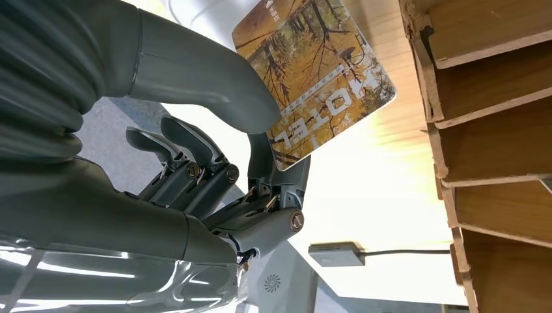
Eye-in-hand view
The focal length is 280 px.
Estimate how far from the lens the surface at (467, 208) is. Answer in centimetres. 13.2 cm
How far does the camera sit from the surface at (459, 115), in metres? 0.107 m
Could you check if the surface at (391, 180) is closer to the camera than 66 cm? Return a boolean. true
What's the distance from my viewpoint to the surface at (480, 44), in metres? 0.099 m
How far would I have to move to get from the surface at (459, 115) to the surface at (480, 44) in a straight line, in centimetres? 2.6 cm
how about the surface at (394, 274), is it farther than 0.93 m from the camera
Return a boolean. false
